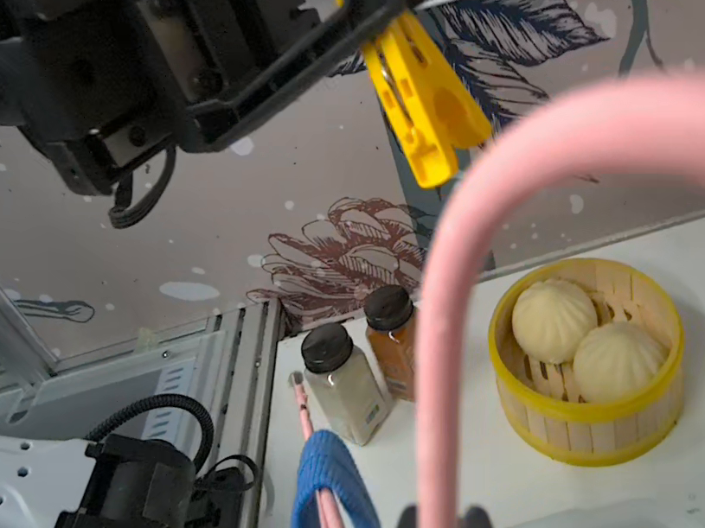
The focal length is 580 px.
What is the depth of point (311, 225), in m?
0.684
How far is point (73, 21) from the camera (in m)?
0.147
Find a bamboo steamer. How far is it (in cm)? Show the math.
Pixel: (600, 433)
Endpoints: (587, 257), (587, 466)
Span in the image = 466 - 257 = 209 px
Real span: about 17.5 cm
Distance from the camera = focal length * real span / span in the image = 580 * 17.5 / 209 = 48.6 cm
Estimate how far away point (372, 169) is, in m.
0.658
